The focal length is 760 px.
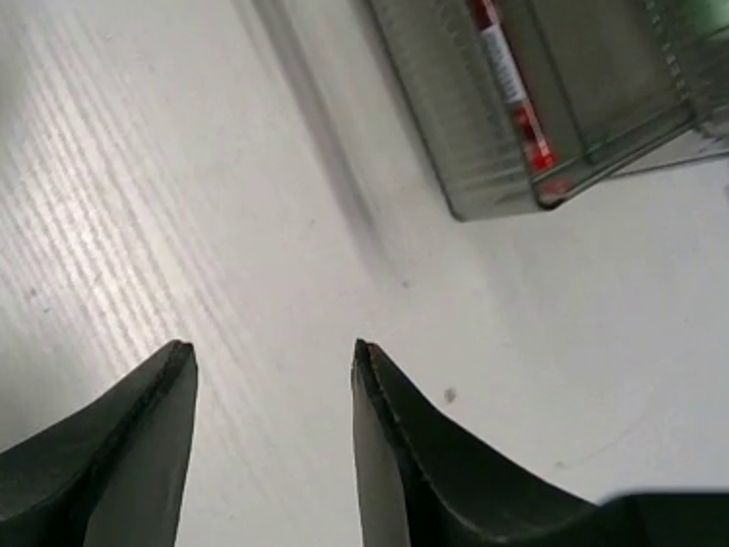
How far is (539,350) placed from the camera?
14.98 inches

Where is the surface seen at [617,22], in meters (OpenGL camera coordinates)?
(0.132, 0.132, -0.409)

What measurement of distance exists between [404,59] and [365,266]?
94 millimetres

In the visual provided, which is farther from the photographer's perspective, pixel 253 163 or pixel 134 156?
pixel 253 163

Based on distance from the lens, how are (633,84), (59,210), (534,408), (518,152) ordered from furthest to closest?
1. (633,84)
2. (534,408)
3. (518,152)
4. (59,210)

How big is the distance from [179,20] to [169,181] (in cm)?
6.6

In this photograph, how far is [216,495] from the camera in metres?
0.299

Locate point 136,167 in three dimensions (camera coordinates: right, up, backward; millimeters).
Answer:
(-89, 41, -291)

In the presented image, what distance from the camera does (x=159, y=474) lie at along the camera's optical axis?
0.371 feet

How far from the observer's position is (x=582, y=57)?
39.6 centimetres

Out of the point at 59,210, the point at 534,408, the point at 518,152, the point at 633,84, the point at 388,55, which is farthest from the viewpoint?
the point at 633,84

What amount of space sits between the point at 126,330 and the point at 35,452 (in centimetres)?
20.5

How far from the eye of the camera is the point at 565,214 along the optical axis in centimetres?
39.4

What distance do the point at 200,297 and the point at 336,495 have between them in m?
0.103

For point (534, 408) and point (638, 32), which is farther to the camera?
point (638, 32)

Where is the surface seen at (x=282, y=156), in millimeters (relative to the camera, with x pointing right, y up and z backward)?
(-35, 50, -321)

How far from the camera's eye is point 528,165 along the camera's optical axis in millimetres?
297

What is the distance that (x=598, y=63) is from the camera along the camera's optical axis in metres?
0.401

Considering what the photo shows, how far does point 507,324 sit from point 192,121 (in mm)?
176

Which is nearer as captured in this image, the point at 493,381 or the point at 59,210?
the point at 59,210

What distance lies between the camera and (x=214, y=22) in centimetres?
31.0

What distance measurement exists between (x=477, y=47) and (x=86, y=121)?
15.4cm

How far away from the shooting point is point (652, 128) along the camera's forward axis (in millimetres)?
298
